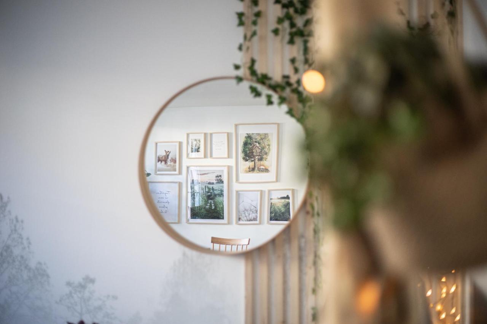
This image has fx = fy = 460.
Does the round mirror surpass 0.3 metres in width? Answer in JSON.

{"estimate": true}

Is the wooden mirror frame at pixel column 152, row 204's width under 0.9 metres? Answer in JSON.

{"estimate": true}

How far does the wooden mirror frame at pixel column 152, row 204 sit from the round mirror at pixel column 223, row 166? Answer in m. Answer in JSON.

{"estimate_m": 0.33}

